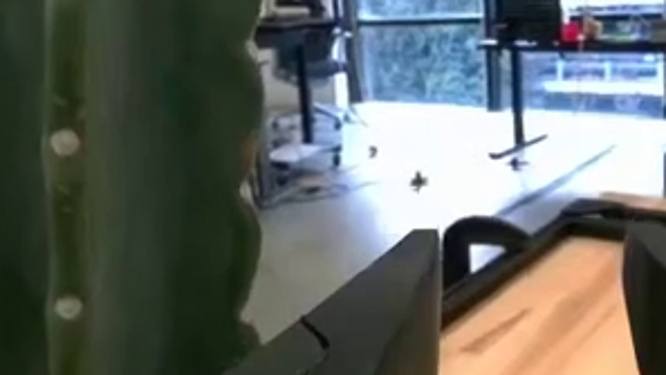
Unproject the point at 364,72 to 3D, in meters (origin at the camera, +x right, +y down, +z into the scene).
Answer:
(0.268, -0.932, 5.914)

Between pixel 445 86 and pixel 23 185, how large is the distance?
18.053ft

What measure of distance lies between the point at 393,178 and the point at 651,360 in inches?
172.85

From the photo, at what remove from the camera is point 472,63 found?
534.7 cm

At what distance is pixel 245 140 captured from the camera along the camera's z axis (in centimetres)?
15.7

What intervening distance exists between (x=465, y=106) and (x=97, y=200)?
5443 millimetres

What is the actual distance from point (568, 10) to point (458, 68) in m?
1.040

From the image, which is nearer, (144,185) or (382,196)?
(144,185)

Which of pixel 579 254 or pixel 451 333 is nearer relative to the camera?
pixel 451 333

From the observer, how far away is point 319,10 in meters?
4.751

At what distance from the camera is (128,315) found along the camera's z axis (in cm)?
15.1

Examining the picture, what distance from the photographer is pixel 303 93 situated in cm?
489.7

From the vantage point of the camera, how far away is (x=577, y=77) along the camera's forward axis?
4808mm

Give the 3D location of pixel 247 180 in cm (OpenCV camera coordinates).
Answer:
(-1.7, -0.2, 16.2)

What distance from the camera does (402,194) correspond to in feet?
13.542

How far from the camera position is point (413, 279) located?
3.38 inches
